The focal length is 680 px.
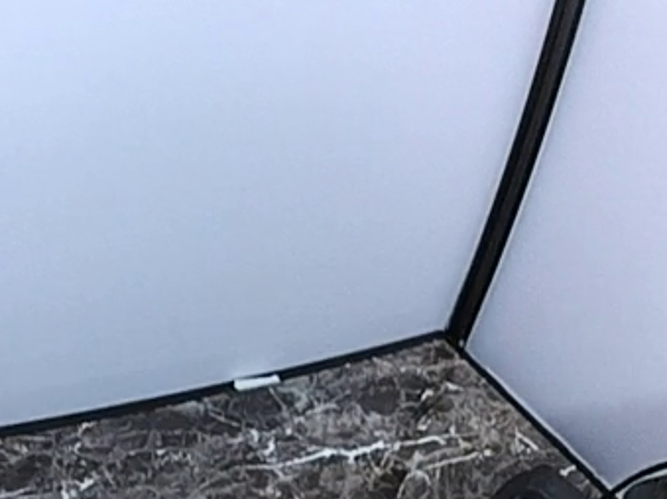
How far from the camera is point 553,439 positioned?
0.890m

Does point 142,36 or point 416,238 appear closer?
point 142,36

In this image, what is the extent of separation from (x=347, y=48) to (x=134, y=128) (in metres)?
0.247

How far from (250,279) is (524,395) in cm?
49.2

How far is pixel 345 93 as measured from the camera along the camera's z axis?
29.16 inches

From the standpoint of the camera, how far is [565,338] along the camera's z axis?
37.09 inches

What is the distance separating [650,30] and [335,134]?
16.96 inches

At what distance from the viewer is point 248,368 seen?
0.889 meters

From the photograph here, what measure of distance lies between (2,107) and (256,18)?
0.841ft

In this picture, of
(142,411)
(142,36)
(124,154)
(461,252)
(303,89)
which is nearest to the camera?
(142,36)

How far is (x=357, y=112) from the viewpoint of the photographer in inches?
30.10

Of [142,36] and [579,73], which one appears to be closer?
[142,36]

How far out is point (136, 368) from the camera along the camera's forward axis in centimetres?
77.8

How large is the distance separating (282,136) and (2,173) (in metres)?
0.297

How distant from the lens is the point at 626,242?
84.6 centimetres

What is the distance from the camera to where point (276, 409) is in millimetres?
827

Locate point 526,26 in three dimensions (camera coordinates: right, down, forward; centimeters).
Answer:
(26.2, -29.4, 84.6)

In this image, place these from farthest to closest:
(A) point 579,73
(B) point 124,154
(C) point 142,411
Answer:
(A) point 579,73 → (C) point 142,411 → (B) point 124,154

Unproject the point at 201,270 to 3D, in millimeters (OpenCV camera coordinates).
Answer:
(-149, 24, 756)

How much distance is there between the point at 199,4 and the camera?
0.590m

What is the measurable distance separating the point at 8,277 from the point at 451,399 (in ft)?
1.968

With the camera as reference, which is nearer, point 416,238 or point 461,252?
point 416,238

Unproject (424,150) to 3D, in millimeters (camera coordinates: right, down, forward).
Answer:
(117, -127, 858)
